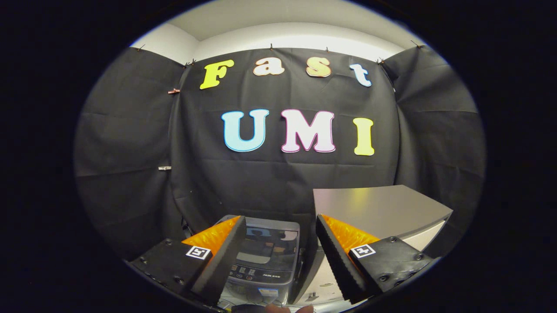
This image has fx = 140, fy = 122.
the washer distance to camera - 343 mm.
the spot at column 222, row 86 depth estimate - 876 mm.
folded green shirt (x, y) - No folded green shirt visible.
